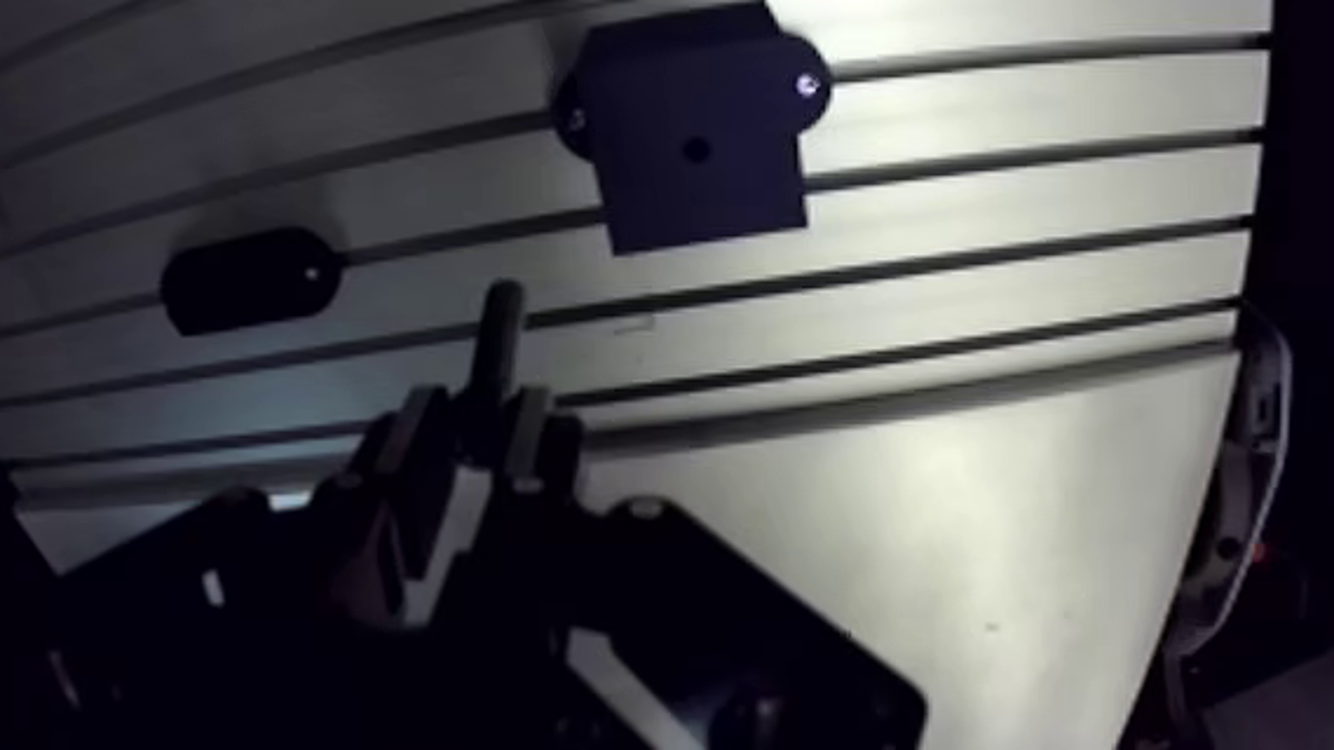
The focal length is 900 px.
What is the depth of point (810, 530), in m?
0.496
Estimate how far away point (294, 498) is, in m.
0.486
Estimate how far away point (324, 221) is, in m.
0.412
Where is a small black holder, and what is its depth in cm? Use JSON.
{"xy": [692, 92], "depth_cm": 30.6}
